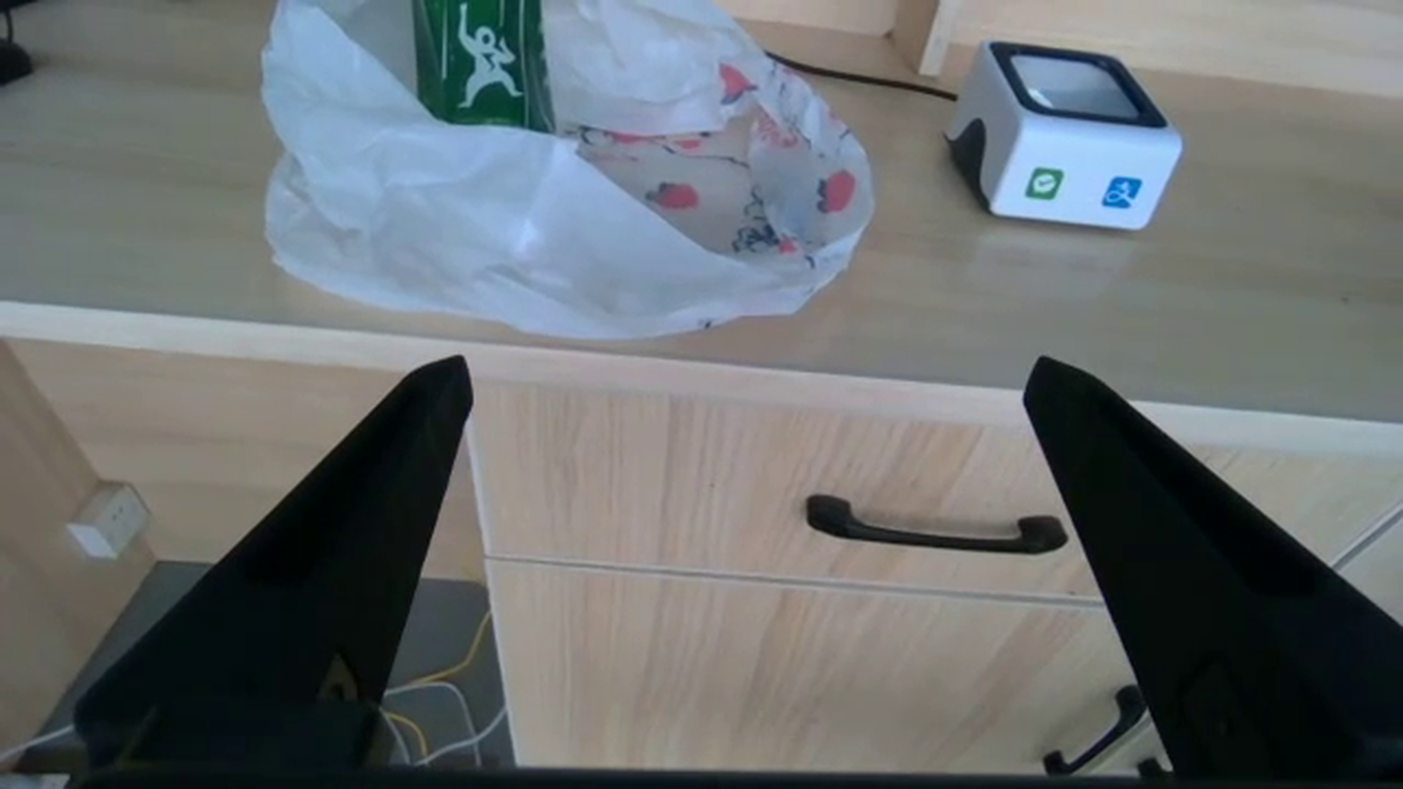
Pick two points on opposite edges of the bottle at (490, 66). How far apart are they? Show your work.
True size ≈ 5.8 cm
Edge pixels: (417, 66), (544, 66)
Size in the image = 544 − 417 = 127 px
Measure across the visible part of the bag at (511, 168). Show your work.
True size ≈ 27.5 cm
Edge pixels: (277, 168), (869, 168)
Size in the image = 869 − 277 = 592 px
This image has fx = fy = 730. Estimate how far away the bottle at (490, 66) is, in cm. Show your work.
Distance from the camera = focal length × true size ÷ size in the image = 730 × 5.8 ÷ 127 = 33.3 cm
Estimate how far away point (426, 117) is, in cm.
21.1
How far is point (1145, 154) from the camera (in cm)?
38.4
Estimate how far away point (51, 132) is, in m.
0.369
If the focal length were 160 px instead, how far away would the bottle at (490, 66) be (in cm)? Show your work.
Distance from the camera = focal length × true size ÷ size in the image = 160 × 5.8 ÷ 127 = 7.3 cm
